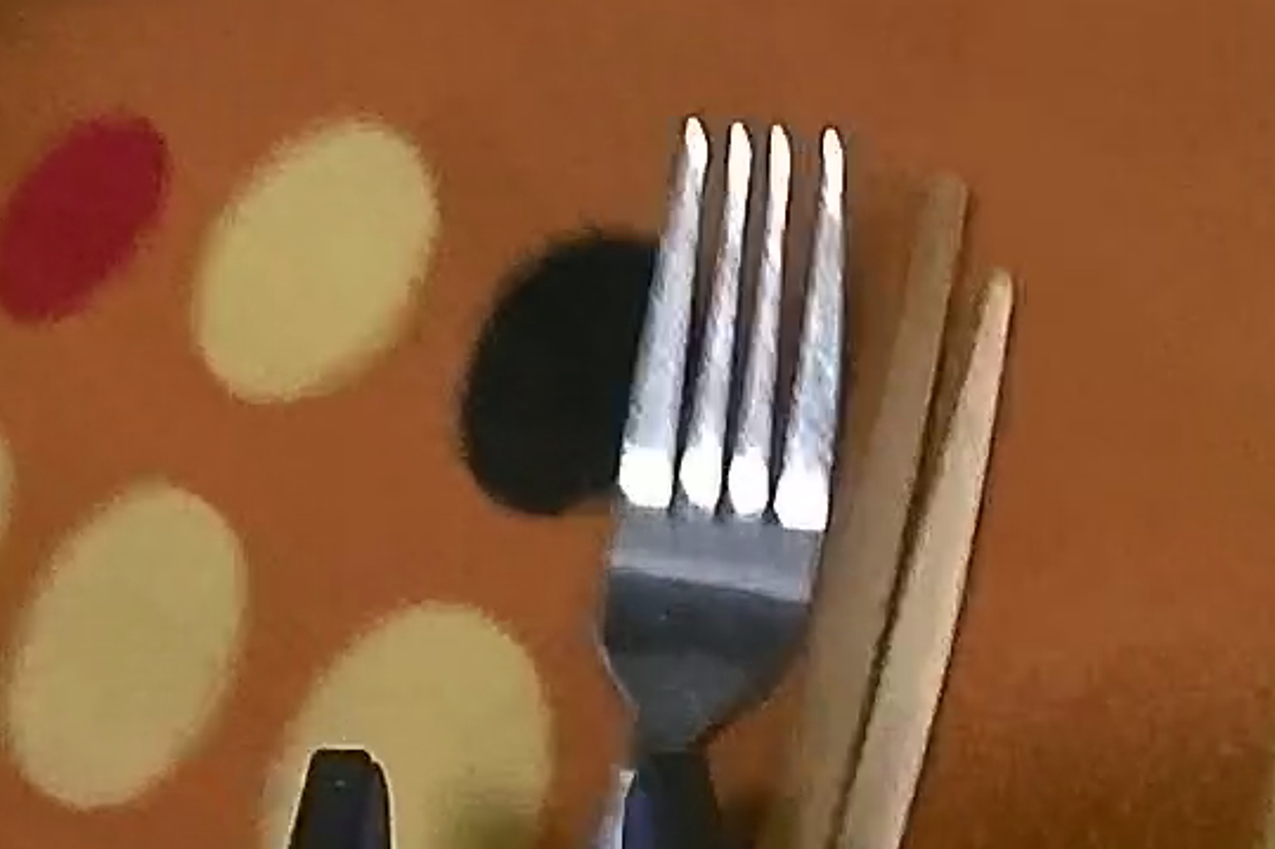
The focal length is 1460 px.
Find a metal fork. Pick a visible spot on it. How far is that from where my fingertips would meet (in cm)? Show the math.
Where the fingertips would meet: pixel (485, 834), depth ~ 12.9 cm
Metal fork: pixel (715, 552), depth ~ 15.2 cm
Forward = object depth - fingertip depth = 15.2 - 12.9 = 2.3 cm
Right of the fingertips ~ 2.4 cm
Down from the fingertips ~ -2.4 cm
Total distance = sqrt(forward**2 + right**2 + down**2) = sqrt(2.3**2 + 2.4**2 + (-2.4)**2) = 4.1 cm
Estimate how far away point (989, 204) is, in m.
0.17
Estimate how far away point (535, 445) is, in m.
0.17
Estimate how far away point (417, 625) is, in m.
0.16
